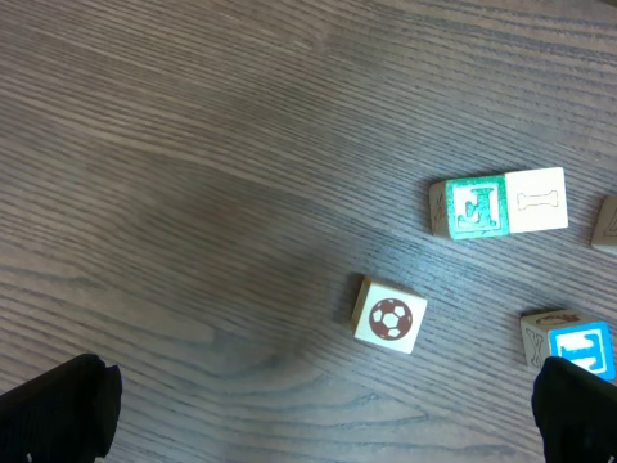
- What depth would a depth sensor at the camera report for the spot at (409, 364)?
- Its depth is about 241 mm.
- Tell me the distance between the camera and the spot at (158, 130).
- I'd estimate 242 mm.
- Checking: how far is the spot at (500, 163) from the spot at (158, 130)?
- Just about 198 mm.
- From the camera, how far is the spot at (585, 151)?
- 237 mm or so.
